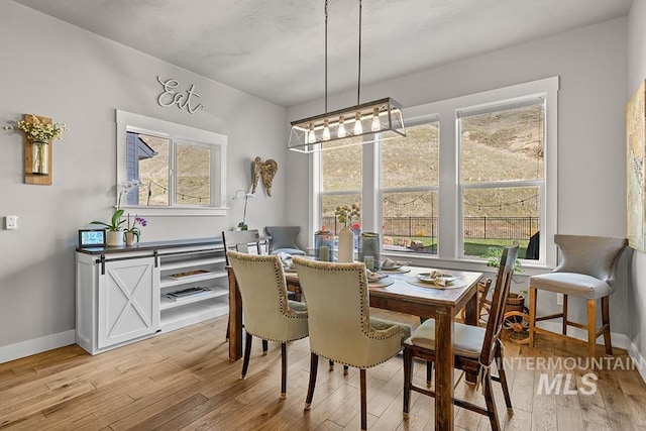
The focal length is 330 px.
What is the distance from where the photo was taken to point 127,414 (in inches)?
78.8

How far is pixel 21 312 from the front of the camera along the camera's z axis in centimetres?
281

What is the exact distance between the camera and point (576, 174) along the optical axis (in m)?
3.16

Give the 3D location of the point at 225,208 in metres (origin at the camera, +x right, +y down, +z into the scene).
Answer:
(-1.30, -0.09, 4.42)

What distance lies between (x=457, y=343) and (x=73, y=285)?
333 centimetres

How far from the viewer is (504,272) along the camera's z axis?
1.68m

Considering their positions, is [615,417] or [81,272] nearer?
[615,417]

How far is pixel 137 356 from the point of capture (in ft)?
9.20

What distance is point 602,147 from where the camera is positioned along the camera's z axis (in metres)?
3.03

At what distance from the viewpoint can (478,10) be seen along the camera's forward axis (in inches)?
112

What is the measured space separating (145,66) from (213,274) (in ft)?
7.91

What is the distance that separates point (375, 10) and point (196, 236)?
3124 millimetres

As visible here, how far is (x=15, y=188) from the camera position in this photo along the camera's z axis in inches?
109

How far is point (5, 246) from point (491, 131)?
187 inches

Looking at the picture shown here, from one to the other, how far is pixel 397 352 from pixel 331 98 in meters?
3.86

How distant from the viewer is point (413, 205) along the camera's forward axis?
4.23m

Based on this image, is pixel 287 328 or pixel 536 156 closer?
pixel 287 328

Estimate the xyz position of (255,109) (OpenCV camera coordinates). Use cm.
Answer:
(-99, -156, 489)

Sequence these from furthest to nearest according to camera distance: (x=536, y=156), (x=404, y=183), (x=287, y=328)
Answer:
(x=404, y=183) → (x=536, y=156) → (x=287, y=328)

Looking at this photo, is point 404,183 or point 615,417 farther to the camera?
point 404,183

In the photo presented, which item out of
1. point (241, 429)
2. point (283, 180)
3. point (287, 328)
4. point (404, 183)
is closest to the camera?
point (241, 429)

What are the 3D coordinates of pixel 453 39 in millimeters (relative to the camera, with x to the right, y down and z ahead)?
(1304, -1752, 3312)

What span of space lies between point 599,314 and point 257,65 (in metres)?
4.33
